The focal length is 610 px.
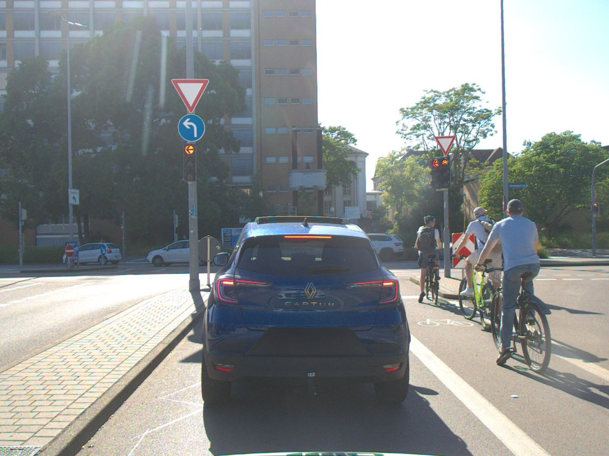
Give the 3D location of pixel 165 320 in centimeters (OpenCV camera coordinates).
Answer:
(-210, 133, 929)

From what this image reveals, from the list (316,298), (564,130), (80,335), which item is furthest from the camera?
(564,130)

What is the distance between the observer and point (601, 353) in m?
7.64

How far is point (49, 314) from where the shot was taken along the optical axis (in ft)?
36.4

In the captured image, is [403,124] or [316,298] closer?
[316,298]

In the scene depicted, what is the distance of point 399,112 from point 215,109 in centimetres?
2327

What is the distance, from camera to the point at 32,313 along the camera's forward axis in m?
11.6

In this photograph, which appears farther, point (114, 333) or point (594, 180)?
point (594, 180)

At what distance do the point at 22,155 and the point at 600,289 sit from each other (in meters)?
48.5

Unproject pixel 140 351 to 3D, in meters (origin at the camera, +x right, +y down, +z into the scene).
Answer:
(-1.88, 1.35, 7.05)

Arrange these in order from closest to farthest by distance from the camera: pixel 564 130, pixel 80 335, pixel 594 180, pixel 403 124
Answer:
1. pixel 80 335
2. pixel 594 180
3. pixel 564 130
4. pixel 403 124

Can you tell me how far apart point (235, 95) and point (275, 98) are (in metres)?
24.3

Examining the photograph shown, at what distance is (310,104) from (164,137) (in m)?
33.0

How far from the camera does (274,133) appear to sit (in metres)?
79.6

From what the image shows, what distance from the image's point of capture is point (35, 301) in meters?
13.7

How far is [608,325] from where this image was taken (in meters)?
9.71

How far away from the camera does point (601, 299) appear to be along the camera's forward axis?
12.9m

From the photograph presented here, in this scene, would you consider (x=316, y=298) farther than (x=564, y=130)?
No

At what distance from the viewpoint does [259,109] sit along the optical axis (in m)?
79.4

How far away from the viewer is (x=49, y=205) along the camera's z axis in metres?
52.8

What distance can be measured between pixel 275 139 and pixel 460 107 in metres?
24.2

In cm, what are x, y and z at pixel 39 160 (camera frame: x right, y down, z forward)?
(-2129, -516, 4936)

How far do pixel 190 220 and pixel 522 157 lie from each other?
27.2 m
